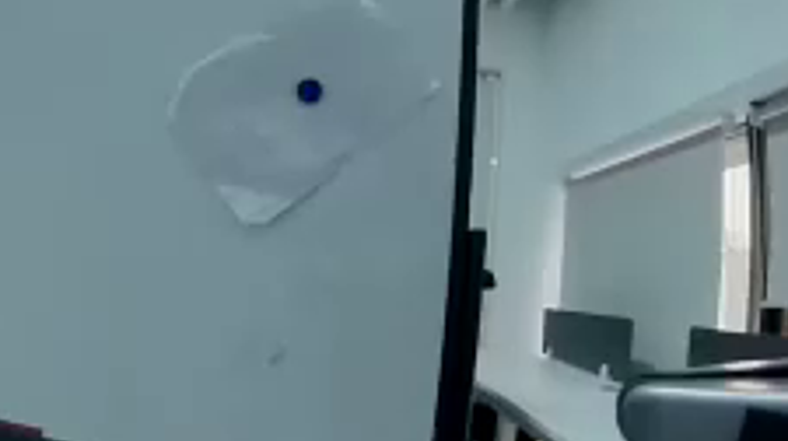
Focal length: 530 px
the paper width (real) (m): 0.197
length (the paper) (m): 0.306
